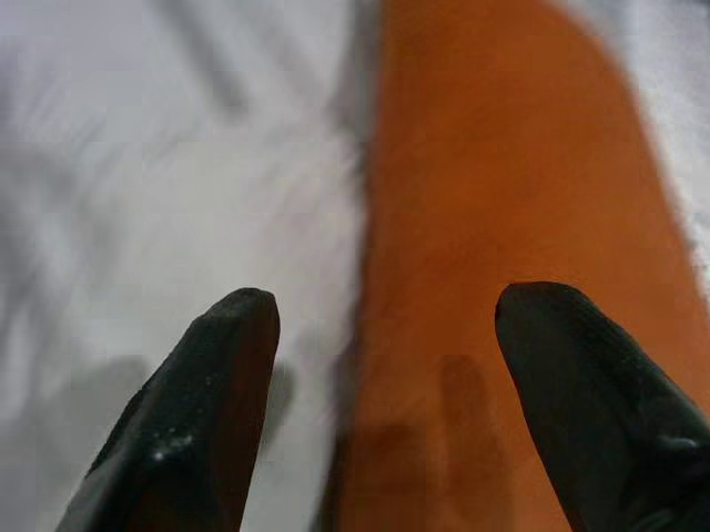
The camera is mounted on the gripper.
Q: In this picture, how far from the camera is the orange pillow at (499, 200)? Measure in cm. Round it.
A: 20
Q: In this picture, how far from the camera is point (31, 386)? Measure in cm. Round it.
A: 15
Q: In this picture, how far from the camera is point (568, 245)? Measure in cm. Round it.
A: 19
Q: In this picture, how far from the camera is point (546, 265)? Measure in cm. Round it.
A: 19
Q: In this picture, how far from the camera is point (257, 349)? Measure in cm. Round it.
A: 8
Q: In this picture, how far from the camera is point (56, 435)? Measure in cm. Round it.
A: 15
